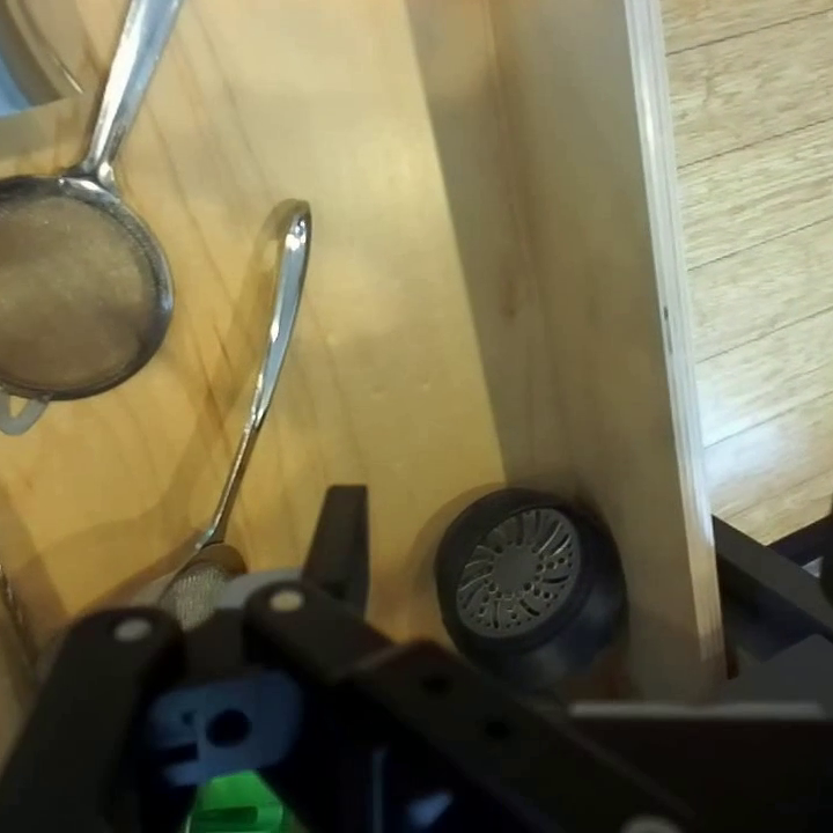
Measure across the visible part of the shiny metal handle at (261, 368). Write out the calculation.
Real size ≈ 13.6 cm
Edges: (222, 539), (301, 202)
Size in the image = sqrt((301 - 222)^2 + (539 - 202)^2) = 346 px
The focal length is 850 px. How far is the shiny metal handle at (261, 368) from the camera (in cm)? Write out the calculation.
Depth = focal length * real size / size in the image = 850 * 13.6 / 346 = 33.4 cm
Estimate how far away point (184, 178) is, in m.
0.29
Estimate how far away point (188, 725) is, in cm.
11.1
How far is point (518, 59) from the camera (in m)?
0.31
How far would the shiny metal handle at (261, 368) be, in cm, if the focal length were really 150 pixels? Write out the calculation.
Depth = focal length * real size / size in the image = 150 * 13.6 / 346 = 5.9 cm
